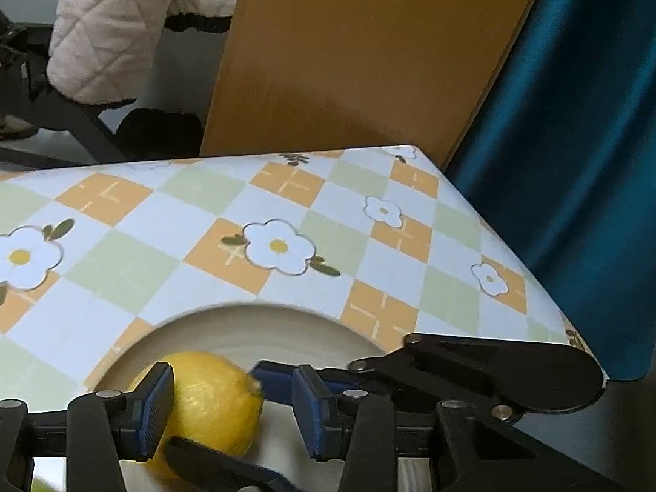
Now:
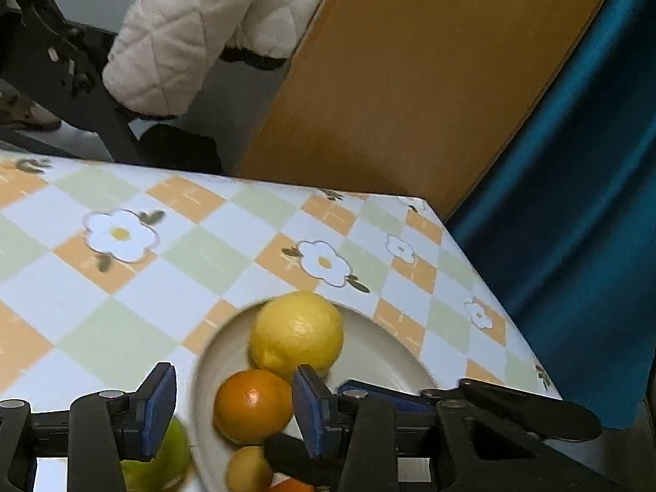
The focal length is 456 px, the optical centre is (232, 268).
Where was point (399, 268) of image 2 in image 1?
[382, 236]
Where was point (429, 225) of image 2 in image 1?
[422, 176]
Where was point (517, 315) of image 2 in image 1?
[541, 269]
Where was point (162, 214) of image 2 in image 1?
[72, 223]
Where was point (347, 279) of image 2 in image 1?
[309, 263]
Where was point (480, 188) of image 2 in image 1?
[477, 124]
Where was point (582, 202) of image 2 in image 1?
[598, 125]
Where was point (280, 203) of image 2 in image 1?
[223, 182]
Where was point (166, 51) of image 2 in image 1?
[102, 34]
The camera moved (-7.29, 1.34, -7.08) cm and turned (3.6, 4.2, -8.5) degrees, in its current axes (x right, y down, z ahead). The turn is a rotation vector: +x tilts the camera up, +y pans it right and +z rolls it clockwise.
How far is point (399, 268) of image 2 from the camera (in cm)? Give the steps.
Same point in image 1: (382, 236)
Lens distortion: too large to triangulate
Depth by eye ≈ 44.9 cm
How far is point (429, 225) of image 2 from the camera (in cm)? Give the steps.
Same point in image 1: (422, 176)
Lens distortion: too large to triangulate
Depth by eye ≈ 55.5 cm
